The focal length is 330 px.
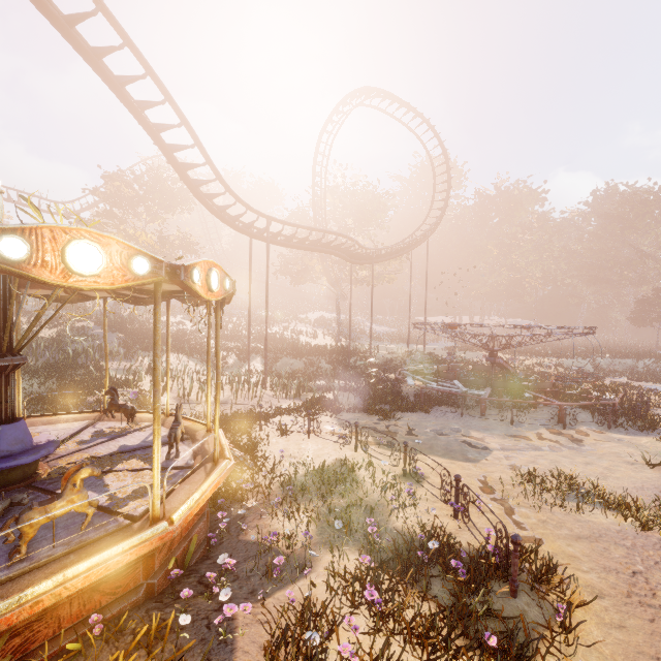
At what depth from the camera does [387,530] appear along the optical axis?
679cm

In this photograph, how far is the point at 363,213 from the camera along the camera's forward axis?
3694 cm

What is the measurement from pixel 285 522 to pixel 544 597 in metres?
4.90

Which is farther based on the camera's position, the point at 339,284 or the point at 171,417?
the point at 339,284

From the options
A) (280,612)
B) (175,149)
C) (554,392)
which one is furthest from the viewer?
(554,392)

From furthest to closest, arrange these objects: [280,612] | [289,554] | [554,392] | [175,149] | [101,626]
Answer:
[554,392]
[175,149]
[289,554]
[280,612]
[101,626]

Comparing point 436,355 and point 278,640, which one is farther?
point 436,355

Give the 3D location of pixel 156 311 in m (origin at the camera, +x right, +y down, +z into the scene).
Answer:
(-2.38, -0.26, 4.52)

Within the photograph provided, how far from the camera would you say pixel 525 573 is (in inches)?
221

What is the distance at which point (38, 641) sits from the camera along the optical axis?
3.73 metres

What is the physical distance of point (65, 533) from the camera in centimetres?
449

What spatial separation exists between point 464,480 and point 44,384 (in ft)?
59.9

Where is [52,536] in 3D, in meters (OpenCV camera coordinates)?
(-3.72, 2.76, 4.42)

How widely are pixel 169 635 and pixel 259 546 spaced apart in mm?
2315

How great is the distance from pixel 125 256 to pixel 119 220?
3612 centimetres

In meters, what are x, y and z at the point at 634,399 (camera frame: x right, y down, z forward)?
(17.11, 3.86, 18.59)

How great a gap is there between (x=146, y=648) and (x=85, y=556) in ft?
4.34

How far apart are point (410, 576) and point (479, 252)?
76325 mm

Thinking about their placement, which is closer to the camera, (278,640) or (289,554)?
(278,640)

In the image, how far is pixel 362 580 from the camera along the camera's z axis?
508cm

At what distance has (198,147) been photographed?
14.1 metres

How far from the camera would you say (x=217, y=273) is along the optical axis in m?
5.56

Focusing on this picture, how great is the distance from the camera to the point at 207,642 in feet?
13.7
